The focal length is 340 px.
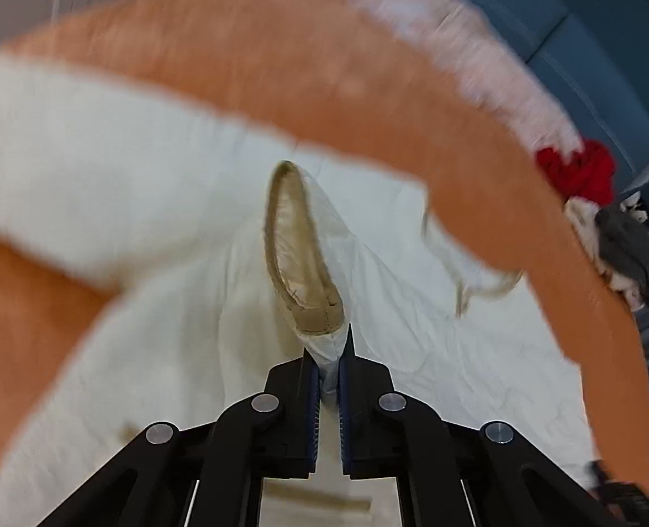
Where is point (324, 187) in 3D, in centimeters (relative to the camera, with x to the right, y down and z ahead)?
(0.0, -6.8, 30.0)

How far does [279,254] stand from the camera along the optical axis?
12.6cm

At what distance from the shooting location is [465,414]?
25.3cm

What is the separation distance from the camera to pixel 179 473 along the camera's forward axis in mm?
61

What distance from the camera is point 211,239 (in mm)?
214

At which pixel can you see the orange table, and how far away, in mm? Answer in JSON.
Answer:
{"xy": [331, 69], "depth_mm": 507}

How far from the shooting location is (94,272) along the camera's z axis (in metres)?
0.164

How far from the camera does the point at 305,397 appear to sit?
0.273ft

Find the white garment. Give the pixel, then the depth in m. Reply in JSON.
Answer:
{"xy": [82, 168], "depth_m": 0.181}

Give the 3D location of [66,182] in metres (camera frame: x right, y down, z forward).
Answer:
(-0.166, -0.050, 0.170)

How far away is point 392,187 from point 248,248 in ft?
0.617

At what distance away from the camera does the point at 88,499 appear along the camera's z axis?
0.136 feet

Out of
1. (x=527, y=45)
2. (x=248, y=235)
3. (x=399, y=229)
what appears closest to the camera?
(x=248, y=235)

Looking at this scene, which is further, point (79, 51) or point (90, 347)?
point (79, 51)

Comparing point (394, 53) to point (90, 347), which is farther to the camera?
point (394, 53)

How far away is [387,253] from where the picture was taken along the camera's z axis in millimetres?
304

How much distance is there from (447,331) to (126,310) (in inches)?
10.27

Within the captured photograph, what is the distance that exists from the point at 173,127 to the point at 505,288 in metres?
0.400

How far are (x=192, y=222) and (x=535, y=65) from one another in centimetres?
161.0
